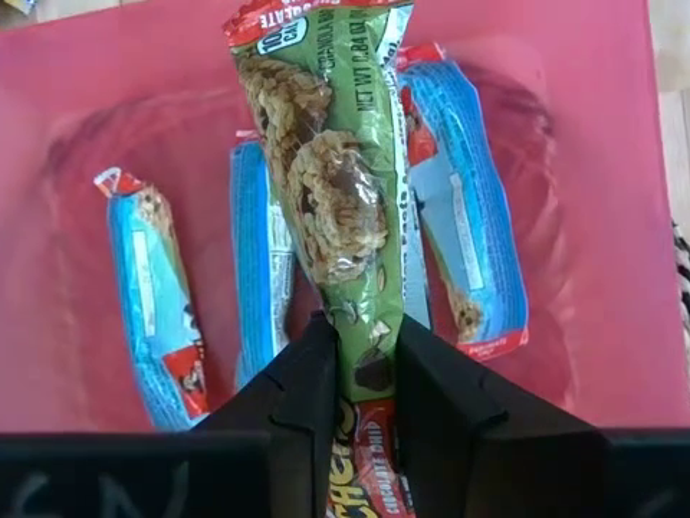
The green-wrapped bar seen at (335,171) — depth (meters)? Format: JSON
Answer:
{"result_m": 0.086}
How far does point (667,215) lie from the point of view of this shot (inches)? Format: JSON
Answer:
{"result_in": 5.5}
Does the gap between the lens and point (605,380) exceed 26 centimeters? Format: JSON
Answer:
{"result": false}
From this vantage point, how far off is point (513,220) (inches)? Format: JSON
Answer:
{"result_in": 8.2}
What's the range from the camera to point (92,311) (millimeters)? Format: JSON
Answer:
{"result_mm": 227}
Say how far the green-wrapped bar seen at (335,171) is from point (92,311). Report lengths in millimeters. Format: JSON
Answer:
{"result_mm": 192}
